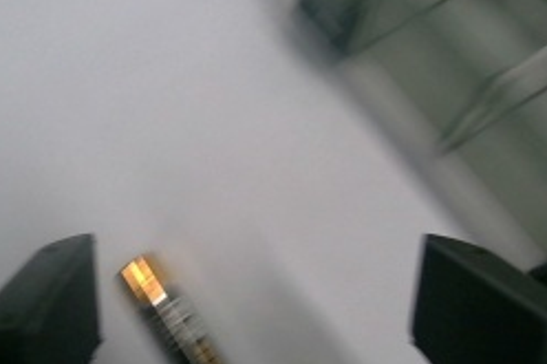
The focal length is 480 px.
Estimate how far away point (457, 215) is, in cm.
15.5
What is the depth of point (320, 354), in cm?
14.7
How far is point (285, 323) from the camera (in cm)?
15.1
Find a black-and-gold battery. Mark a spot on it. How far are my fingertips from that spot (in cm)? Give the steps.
Where the fingertips would meet: at (248, 281), depth ~ 11.2 cm
Black-and-gold battery: at (168, 312), depth ~ 15.1 cm
Forward = object depth - fingertip depth = 15.1 - 11.2 = 3.9 cm
Right of the fingertips ~ -2.2 cm
Down from the fingertips ~ 1.3 cm
Distance = sqrt(forward**2 + right**2 + down**2) = sqrt(3.9**2 + (-2.2)**2 + 1.3**2) = 4.7 cm
